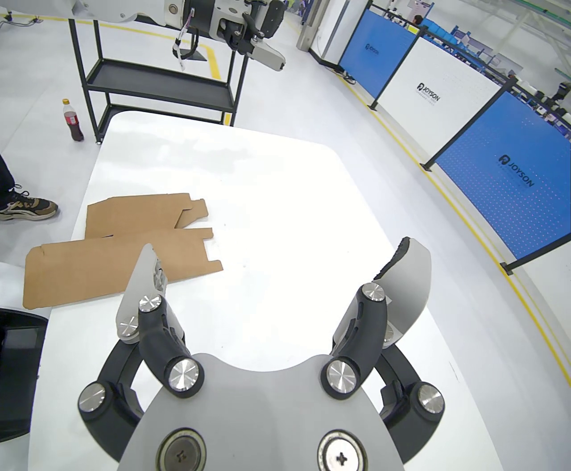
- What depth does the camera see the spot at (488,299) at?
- About 158 cm.
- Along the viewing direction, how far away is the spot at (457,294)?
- About 151 cm.
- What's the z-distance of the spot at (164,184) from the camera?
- About 38 cm.
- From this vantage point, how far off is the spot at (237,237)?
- About 37 cm.
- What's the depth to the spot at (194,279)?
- About 31 cm.
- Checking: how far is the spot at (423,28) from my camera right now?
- About 244 cm.
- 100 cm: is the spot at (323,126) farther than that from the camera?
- Yes.
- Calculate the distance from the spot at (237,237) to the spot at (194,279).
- About 10 cm.
